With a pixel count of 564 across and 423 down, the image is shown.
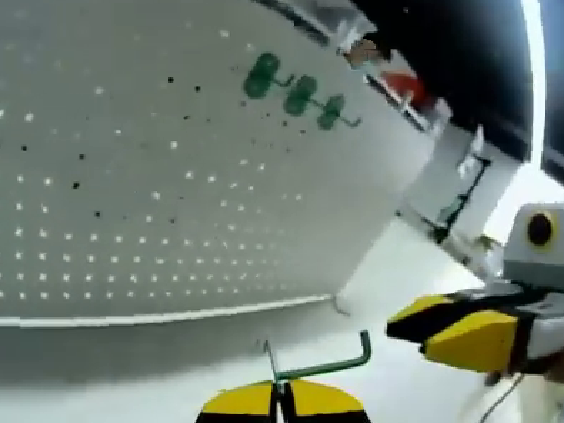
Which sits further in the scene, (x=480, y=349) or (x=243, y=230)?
(x=243, y=230)

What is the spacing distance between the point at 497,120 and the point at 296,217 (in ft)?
16.544

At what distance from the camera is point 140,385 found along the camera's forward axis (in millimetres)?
262

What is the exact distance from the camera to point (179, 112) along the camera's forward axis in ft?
0.771

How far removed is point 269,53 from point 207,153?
10.9cm

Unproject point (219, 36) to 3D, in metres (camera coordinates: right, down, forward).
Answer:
(-0.050, -0.144, 0.214)

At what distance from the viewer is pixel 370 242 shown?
582mm

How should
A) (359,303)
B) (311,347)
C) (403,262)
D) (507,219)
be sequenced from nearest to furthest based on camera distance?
(311,347), (359,303), (403,262), (507,219)

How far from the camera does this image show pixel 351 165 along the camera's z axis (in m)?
0.407

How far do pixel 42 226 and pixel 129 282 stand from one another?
122mm

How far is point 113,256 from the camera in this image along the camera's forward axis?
0.888ft

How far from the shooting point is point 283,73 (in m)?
0.268

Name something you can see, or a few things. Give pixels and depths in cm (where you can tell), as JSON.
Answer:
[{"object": "green hook assembly", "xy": [323, 369]}, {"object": "white perforated mounting plate", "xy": [130, 160], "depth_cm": 23.3}, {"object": "white table", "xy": [29, 416]}]

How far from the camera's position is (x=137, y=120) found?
0.716 ft

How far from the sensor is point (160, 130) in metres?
0.235

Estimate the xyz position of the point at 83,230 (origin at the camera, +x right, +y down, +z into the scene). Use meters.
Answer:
(-0.183, 0.014, 0.237)

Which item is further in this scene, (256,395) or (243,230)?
(243,230)

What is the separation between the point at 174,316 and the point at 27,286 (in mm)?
202
